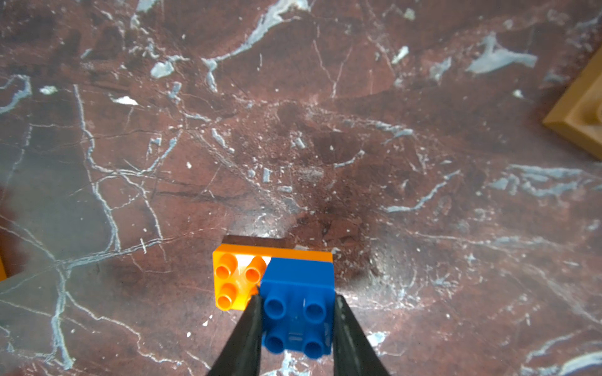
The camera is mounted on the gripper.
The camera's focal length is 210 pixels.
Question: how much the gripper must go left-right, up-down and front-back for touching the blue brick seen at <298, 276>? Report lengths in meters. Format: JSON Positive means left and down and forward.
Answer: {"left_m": -0.001, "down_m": -0.011, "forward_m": 0.005}

